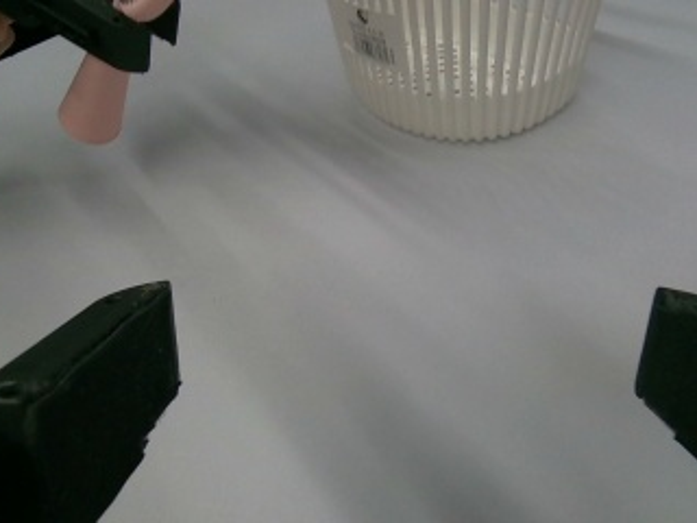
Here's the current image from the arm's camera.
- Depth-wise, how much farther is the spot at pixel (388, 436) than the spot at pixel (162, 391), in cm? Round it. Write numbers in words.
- Ten centimetres.
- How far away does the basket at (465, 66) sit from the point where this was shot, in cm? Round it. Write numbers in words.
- Twenty-two centimetres.
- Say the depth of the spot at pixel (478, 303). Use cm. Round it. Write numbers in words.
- Twenty centimetres.
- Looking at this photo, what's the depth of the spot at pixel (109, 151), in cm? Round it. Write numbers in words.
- Thirty-three centimetres.
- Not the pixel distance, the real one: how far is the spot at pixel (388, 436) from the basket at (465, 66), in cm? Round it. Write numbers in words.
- Seventeen centimetres.
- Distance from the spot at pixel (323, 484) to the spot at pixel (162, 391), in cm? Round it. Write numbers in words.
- Eleven centimetres.
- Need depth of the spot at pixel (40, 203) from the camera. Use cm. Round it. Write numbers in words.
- Thirty-one centimetres.
